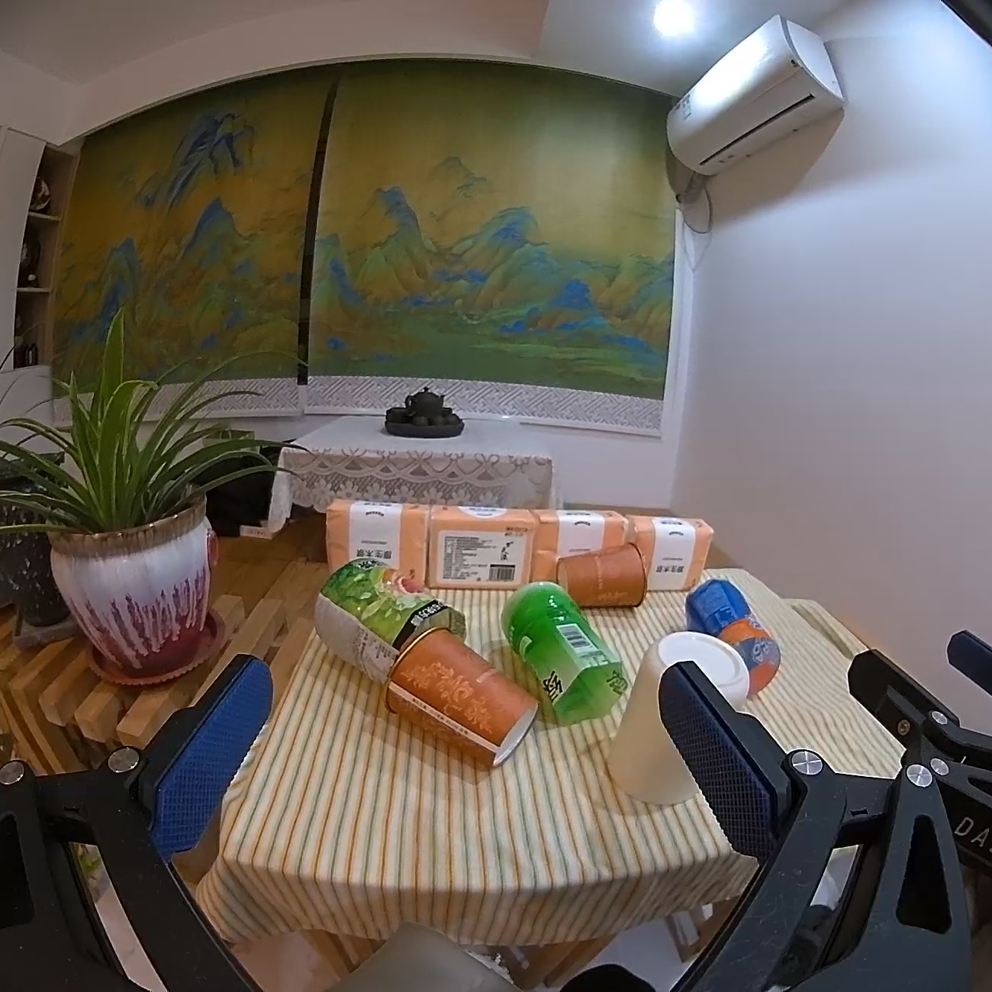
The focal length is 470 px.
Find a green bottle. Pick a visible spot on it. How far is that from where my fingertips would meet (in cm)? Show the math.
Where the fingertips would meet: pixel (465, 641), depth ~ 13.1 cm
Green bottle: pixel (546, 628), depth ~ 35.0 cm
Ahead = object depth - fingertip depth = 35.0 - 13.1 = 21.9 cm
Right of the fingertips ~ 6.2 cm
Down from the fingertips ~ 4.9 cm
Distance = sqrt(ahead**2 + right**2 + down**2) = sqrt(21.9**2 + 6.2**2 + 4.9**2) = 23.3 cm
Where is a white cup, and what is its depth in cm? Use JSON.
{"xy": [648, 769], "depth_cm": 24.3}
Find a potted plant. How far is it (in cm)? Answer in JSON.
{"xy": [122, 504], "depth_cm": 30.7}
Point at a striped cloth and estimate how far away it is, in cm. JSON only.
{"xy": [355, 828], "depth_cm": 22.3}
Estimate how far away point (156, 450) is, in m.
0.337
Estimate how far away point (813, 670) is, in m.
0.364
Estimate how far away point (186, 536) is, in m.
0.325
